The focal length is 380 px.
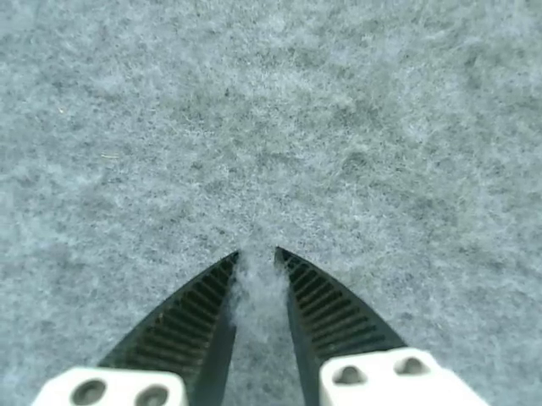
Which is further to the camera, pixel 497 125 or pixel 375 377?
pixel 497 125

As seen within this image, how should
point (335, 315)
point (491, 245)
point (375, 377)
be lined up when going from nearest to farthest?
point (375, 377)
point (335, 315)
point (491, 245)

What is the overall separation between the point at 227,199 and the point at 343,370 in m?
0.075

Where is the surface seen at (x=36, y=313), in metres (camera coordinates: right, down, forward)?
(-0.083, 0.040, 0.136)

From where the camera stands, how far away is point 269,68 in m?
0.139

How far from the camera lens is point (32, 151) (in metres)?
0.140

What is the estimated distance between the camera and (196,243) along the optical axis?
5.37 inches

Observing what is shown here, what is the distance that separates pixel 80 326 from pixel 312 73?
4.81 inches

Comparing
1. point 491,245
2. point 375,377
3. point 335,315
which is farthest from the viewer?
point 491,245

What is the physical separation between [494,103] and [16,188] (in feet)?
0.571

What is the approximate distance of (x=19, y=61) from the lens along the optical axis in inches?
5.63

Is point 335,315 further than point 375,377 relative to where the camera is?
Yes

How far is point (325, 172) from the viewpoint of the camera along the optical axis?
0.446 ft

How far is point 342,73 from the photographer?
13.8cm

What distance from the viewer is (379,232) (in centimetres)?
13.4

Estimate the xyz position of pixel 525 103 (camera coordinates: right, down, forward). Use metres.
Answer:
(0.090, -0.035, 0.135)

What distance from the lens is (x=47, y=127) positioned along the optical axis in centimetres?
14.1

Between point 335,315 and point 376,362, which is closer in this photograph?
point 376,362

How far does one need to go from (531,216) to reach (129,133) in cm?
14.5

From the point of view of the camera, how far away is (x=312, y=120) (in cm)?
13.7

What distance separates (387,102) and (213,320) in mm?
95

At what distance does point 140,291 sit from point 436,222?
107mm

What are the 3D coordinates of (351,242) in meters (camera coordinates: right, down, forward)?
(0.028, 0.014, 0.134)
